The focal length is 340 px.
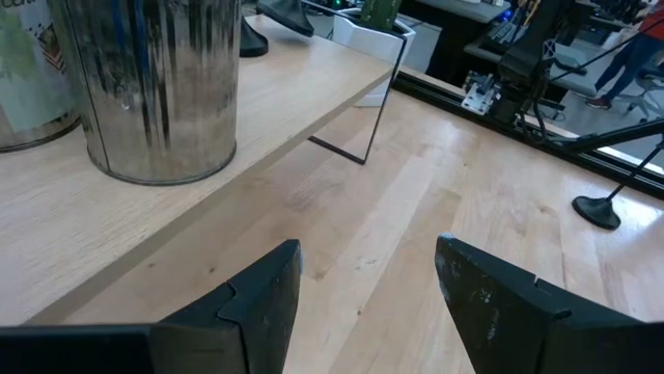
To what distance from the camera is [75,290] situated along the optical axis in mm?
121

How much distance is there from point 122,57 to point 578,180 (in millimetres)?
708

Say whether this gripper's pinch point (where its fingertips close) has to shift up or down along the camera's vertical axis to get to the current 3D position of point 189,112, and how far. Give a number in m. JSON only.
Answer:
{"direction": "up", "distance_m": 0.054}

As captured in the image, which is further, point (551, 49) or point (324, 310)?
point (551, 49)

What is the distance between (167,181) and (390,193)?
327 mm

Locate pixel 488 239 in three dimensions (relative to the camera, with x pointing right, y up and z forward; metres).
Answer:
(0.194, -0.062, 0.424)

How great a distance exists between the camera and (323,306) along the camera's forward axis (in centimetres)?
30.3

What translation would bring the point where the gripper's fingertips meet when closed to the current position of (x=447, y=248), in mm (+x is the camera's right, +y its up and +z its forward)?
(23, 2, -12)

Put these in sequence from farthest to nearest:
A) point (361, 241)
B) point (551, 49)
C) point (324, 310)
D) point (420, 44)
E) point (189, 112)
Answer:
point (420, 44)
point (551, 49)
point (361, 241)
point (324, 310)
point (189, 112)

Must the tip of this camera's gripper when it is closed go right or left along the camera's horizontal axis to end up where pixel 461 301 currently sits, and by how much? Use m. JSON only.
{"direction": "right", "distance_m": 0.024}

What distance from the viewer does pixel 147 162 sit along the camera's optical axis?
0.157 m

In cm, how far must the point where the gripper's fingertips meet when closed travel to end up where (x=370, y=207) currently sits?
31.5

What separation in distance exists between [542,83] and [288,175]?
0.519 meters

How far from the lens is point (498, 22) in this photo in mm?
1050

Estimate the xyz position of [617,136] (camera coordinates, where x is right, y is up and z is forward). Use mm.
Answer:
(514, 98, 604)

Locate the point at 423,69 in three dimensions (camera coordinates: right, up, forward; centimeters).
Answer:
(28.4, 38.8, 106.9)

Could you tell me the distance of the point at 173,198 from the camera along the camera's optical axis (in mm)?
163

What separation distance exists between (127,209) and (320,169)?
0.319 m

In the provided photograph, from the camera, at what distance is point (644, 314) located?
38.2 cm

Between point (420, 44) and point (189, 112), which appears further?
point (420, 44)

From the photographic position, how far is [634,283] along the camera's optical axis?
1.378ft

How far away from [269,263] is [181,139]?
9.9cm

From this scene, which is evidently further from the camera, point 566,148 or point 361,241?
point 566,148

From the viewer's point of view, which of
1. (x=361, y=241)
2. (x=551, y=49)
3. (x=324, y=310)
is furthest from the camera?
(x=551, y=49)

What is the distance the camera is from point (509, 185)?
1.766 feet

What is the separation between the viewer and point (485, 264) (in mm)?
82

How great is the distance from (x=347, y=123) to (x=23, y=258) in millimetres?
493
